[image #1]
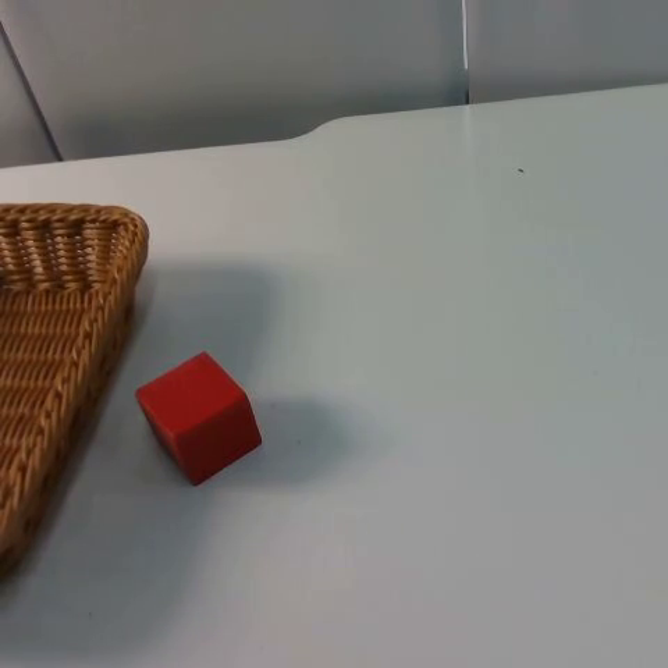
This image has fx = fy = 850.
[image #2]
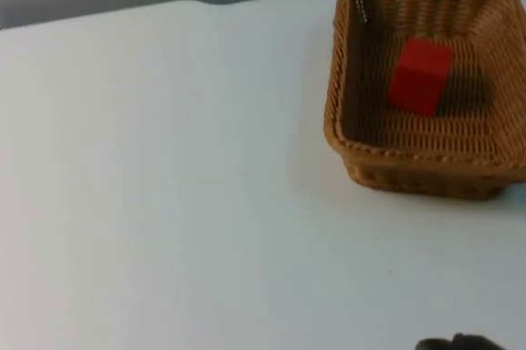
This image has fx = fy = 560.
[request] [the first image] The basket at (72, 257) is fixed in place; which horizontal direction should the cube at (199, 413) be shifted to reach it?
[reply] left
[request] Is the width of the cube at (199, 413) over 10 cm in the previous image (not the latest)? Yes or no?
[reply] No
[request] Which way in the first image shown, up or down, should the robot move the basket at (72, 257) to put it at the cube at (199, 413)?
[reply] down
